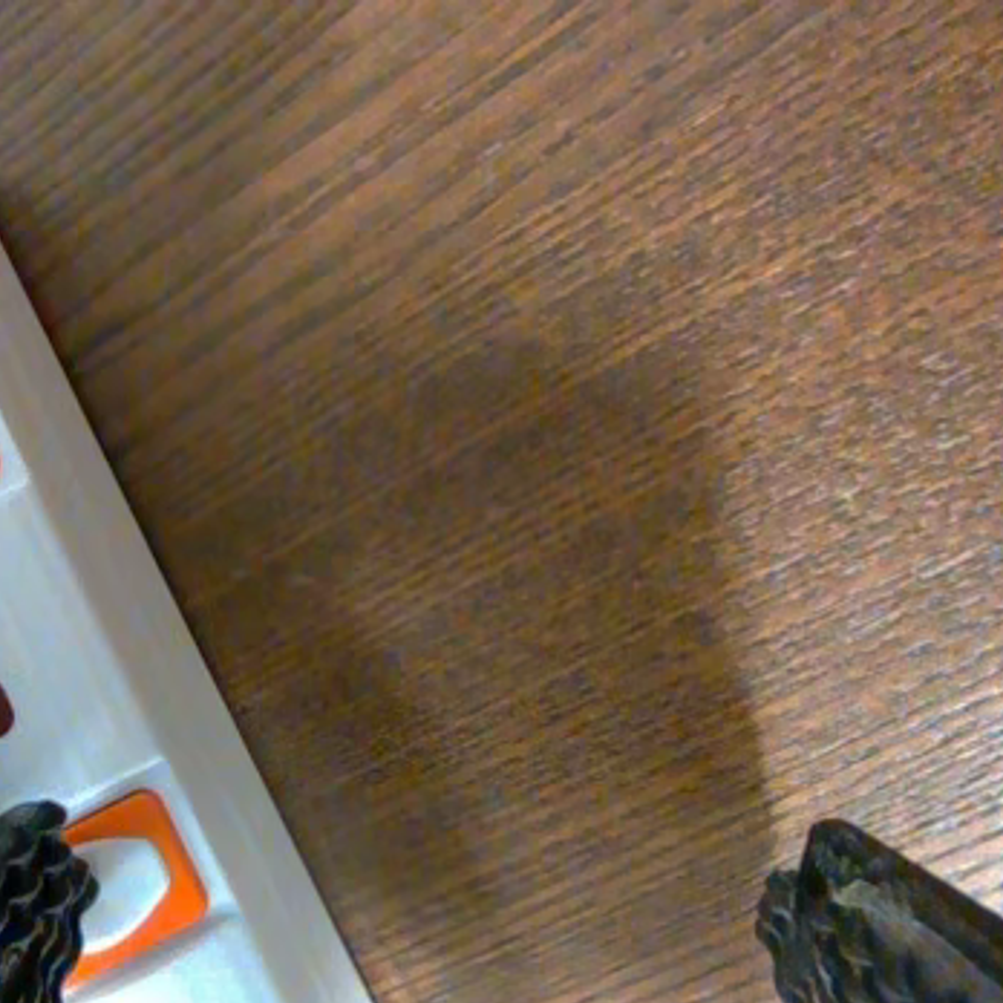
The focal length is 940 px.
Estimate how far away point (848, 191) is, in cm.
10.3
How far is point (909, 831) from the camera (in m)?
0.104
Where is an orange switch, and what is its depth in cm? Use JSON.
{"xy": [148, 906], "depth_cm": 9.9}
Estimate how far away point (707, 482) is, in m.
0.108
